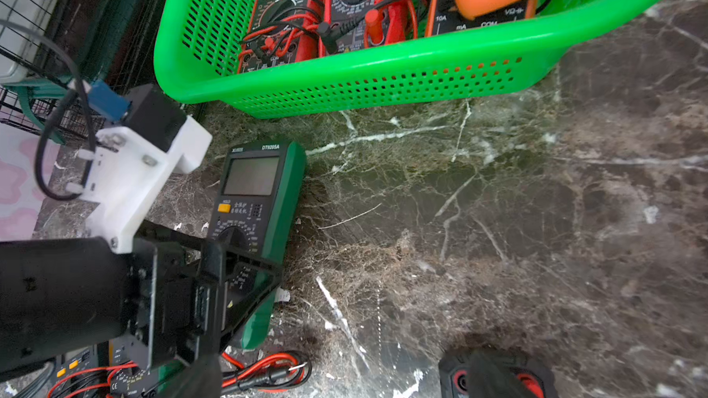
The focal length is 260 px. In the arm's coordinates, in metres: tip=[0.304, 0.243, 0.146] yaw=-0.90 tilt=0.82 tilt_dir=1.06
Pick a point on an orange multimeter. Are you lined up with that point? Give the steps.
Orange multimeter: at (475, 1)
Going straight down, the gripper lands at: (405, 332)
Gap right in the picture ~ 0.065 m
Gap up in the picture ~ 0.180 m
Picture right, in the arm's axes = (cos(yaw), sin(yaw)) = (cos(-0.90), sin(-0.90)) = (0.622, -0.783)
Picture up, in the arm's axes = (-sin(yaw), cos(yaw)) = (0.783, 0.622)
Move = gap right * picture right + gap up * picture up = 0.065 * (0.622, -0.783) + 0.180 * (0.783, 0.622) = (0.181, 0.061) m
New position = tip + move = (0.304, 0.243) + (0.181, 0.061) = (0.485, 0.304) m
Length of the move = sqrt(0.181**2 + 0.061**2) = 0.191 m
Lined up (within 0.02 m)? 0.191 >= 0.02, so no
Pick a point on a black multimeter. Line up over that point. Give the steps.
Black multimeter: at (263, 169)
Going straight down, the gripper lands at: (405, 332)
Gap right in the picture ~ -0.114 m
Gap up in the picture ~ 0.130 m
Picture right, in the arm's axes = (cos(yaw), sin(yaw)) = (cos(-0.90), sin(-0.90)) = (0.622, -0.783)
Picture up, in the arm's axes = (-sin(yaw), cos(yaw)) = (0.783, 0.622)
Move = gap right * picture right + gap up * picture up = -0.114 * (0.622, -0.783) + 0.130 * (0.783, 0.622) = (0.031, 0.170) m
New position = tip + move = (0.304, 0.243) + (0.031, 0.170) = (0.335, 0.413) m
Length of the move = sqrt(0.031**2 + 0.170**2) = 0.173 m
Lined up to begin with (within 0.02 m)? 0.173 >= 0.02, so no
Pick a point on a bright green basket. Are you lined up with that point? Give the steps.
Bright green basket: at (396, 69)
Going straight down, the gripper lands at: (405, 332)
Gap right in the picture ~ 0.019 m (measured parallel to the ground, though from here the point appears left of the landing spot)
Gap up in the picture ~ 0.146 m
Picture right, in the arm's axes = (cos(yaw), sin(yaw)) = (cos(-0.90), sin(-0.90)) = (0.622, -0.783)
Picture up, in the arm's axes = (-sin(yaw), cos(yaw)) = (0.783, 0.622)
Move = gap right * picture right + gap up * picture up = 0.019 * (0.622, -0.783) + 0.146 * (0.783, 0.622) = (0.126, 0.076) m
New position = tip + move = (0.304, 0.243) + (0.126, 0.076) = (0.430, 0.319) m
Length of the move = sqrt(0.126**2 + 0.076**2) = 0.147 m
Lined up (within 0.02 m)? 0.147 >= 0.02, so no
